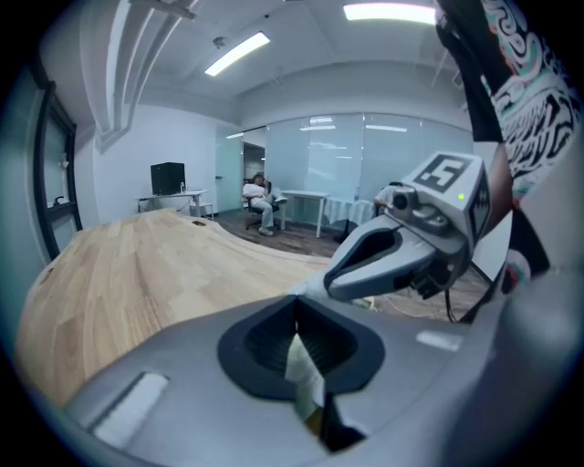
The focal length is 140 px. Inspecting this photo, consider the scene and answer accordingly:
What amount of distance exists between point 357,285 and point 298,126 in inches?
140.01

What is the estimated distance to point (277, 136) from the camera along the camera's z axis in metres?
3.030

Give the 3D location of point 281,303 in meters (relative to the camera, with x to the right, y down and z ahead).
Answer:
(-0.009, 0.056, 0.095)

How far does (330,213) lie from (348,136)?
5.586ft

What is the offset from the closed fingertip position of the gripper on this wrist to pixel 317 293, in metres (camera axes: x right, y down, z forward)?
(0.016, 0.013, 0.021)

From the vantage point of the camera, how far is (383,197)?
183.5 cm

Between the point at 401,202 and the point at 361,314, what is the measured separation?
4.83 inches

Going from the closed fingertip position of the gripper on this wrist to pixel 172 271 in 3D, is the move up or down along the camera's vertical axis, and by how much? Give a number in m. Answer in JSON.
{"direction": "down", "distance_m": 0.045}

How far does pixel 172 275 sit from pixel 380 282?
0.368 m

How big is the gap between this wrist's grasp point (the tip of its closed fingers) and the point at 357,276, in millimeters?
49

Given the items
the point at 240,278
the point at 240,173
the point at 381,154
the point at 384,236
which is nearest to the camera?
the point at 384,236

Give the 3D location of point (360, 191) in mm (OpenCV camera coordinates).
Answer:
(1318, -710, 2477)

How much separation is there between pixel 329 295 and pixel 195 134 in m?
3.909

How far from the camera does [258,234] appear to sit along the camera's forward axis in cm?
247.0

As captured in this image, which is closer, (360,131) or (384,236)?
(384,236)

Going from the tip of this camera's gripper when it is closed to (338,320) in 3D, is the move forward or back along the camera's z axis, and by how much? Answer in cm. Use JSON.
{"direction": "back", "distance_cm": 4.7}

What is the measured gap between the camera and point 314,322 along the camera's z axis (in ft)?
0.266

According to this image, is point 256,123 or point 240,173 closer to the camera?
point 256,123

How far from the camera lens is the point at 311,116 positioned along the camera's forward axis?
2.527 metres

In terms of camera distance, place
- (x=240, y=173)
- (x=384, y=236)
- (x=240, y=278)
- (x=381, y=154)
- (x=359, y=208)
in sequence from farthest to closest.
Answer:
(x=240, y=173) > (x=381, y=154) > (x=359, y=208) > (x=240, y=278) > (x=384, y=236)

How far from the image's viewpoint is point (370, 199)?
242.4cm

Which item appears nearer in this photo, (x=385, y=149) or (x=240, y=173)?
(x=385, y=149)

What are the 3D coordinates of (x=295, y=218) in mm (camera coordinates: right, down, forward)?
(42, -234, 3237)

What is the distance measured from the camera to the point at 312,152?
2.754 meters

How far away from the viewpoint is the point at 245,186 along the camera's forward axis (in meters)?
2.626

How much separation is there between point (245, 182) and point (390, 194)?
12.471 feet

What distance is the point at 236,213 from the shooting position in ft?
12.158
